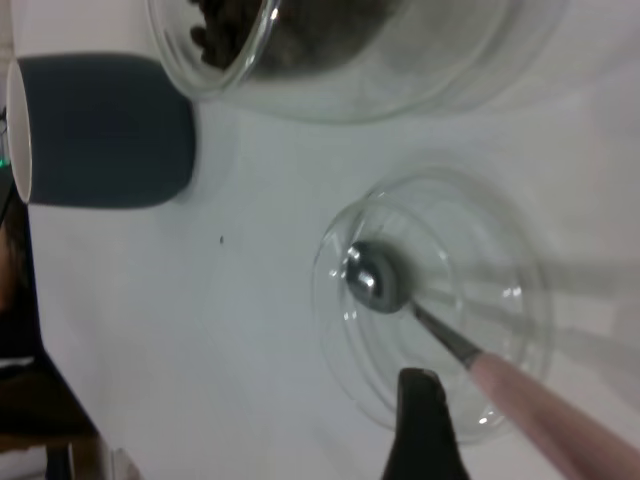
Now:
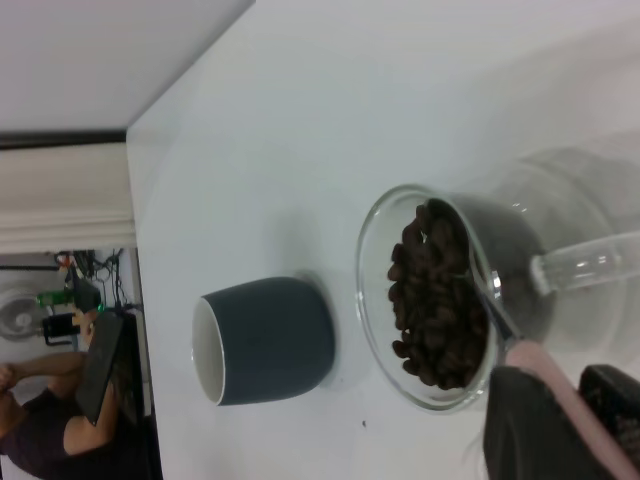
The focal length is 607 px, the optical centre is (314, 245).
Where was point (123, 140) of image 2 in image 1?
out of view
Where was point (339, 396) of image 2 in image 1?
[196, 215]
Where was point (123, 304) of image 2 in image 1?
hidden
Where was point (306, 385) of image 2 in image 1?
[153, 196]
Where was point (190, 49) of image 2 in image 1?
out of view
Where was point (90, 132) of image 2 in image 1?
out of view
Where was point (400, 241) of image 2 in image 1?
out of view
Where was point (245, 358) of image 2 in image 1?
[61, 142]
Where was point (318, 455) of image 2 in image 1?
[173, 290]
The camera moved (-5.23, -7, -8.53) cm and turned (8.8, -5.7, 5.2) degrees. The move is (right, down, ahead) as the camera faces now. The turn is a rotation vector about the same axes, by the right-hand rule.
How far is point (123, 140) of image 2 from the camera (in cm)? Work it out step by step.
Same point in image 1: out of view, so can't triangulate
Estimated depth ≈ 103.2 cm
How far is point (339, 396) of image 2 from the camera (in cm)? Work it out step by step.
Same point in image 1: (196, 215)
Lens distortion: small
Without the rotation = (196, 215) rotated by (-8.8, 5.7, -5.2) degrees = (259, 316)
Parallax in x = 259 − 339 = -80 px
Pixels from centre = 259 − 314 = -55 px
Depth = (focal length × move right − pixels from centre × move ahead) ÷ parallax = (607 × (-5.23) − (-55) × (-8.53)) ÷ (-80) = (-3174.61 − 469.15) ÷ (-80) = -3643.76 ÷ (-80) = 45.5 cm
